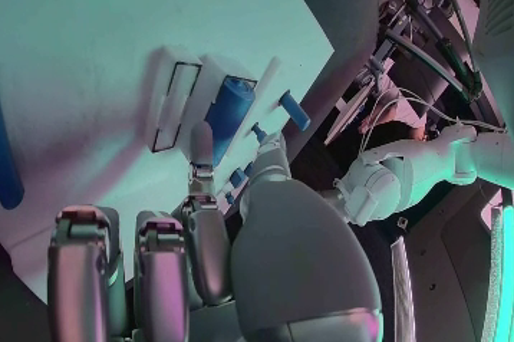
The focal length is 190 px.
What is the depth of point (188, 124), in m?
0.128
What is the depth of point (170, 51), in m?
0.089
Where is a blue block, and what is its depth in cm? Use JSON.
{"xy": [231, 114], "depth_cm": 12.4}
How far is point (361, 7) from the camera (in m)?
0.211
